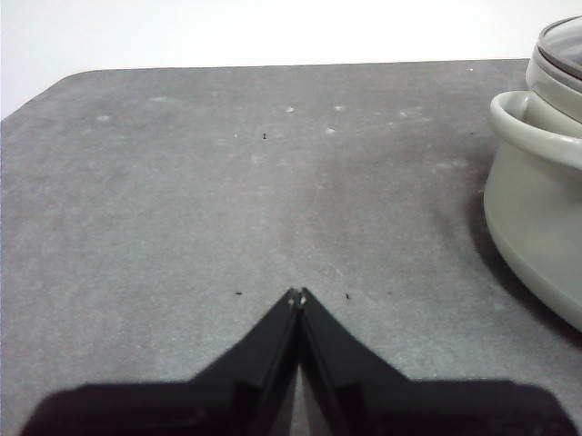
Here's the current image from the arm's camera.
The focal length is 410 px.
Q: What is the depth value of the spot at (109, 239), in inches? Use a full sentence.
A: The distance from the camera to the spot at (109, 239) is 12.9in.
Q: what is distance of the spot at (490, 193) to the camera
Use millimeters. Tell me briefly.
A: The spot at (490, 193) sits 285mm from the camera.
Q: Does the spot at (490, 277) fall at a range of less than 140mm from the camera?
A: No.
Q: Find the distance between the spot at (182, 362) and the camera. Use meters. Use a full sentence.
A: Along the camera's viewing axis, the spot at (182, 362) is 0.235m out.
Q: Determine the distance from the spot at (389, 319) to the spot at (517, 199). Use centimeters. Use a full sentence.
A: In the real scene, the spot at (389, 319) and the spot at (517, 199) are separated by 10.4cm, point to point.
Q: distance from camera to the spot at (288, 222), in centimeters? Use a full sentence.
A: From where the picture was taken, the spot at (288, 222) is about 34.1cm away.
